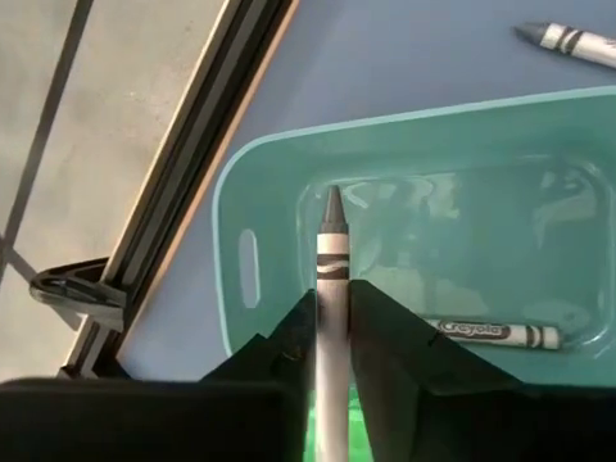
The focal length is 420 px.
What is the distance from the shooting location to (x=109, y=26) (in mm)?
1286

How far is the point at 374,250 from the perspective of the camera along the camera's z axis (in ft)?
0.651

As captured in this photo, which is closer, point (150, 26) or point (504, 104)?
point (504, 104)

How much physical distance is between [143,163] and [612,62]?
128.9cm

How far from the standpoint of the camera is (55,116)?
1.429 meters

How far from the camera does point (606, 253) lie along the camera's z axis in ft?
0.535

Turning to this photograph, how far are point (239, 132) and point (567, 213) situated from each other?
0.157 meters

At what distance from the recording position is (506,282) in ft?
0.582

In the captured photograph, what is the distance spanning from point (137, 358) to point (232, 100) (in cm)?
17.6

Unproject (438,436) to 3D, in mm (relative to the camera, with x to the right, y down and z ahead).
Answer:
(17, 28, 56)

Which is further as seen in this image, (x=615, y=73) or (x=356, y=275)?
(x=356, y=275)

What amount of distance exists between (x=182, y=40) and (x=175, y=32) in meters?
0.038

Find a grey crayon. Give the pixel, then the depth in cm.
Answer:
[334,244], 10.4 cm

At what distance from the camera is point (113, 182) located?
133.3 cm

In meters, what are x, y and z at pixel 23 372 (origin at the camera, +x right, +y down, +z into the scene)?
(-1.178, 0.588, 1.648)

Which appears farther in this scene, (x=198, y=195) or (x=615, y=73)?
(x=198, y=195)

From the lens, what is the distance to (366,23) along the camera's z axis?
7.61 inches

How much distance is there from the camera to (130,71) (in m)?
1.267
